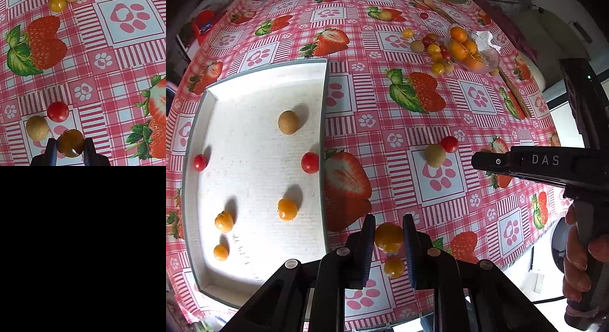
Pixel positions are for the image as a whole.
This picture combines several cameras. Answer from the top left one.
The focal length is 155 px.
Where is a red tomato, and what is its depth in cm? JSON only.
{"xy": [58, 111], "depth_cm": 15.5}
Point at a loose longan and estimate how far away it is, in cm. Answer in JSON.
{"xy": [37, 127], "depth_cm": 15.7}
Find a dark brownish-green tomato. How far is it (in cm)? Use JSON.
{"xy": [70, 142], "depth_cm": 11.3}
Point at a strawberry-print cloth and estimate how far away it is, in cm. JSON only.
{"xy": [131, 17], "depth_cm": 15.1}
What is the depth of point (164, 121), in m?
0.14
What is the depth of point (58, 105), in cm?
15.8
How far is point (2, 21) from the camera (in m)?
0.20
